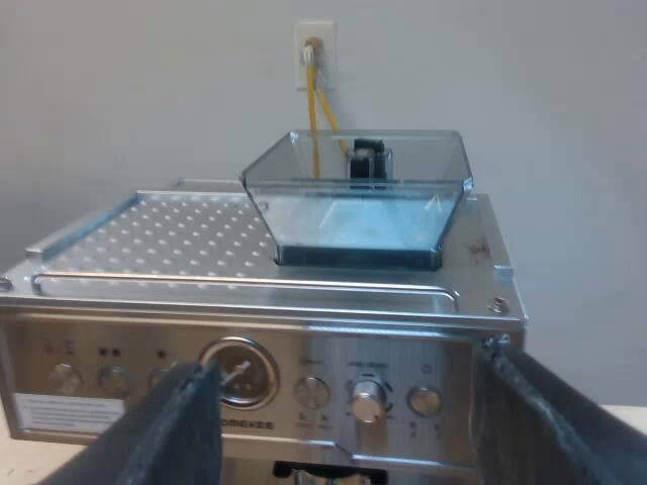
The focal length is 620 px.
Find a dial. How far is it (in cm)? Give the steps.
Pixel: (246, 366)
Edges: (226, 338), (260, 405)
Size in pixels = √((260 − 226)² + (405 − 338)²) = 75 px
Real size ≈ 4.4 cm
Depth = focal length × real size / size in pixels = 620 × 4.4 / 75 = 36.4 cm
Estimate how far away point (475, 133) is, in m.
0.87
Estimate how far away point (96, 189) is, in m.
0.99
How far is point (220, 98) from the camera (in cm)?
89.9
